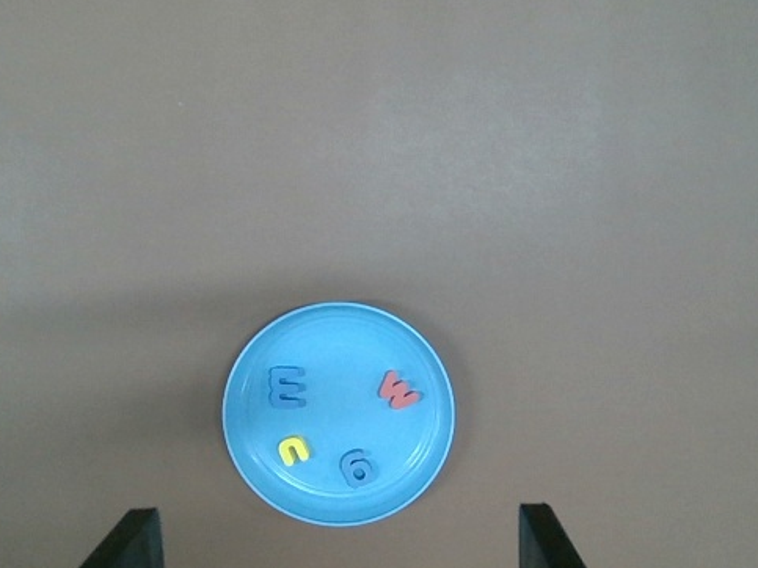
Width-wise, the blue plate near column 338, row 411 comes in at 20 cm.
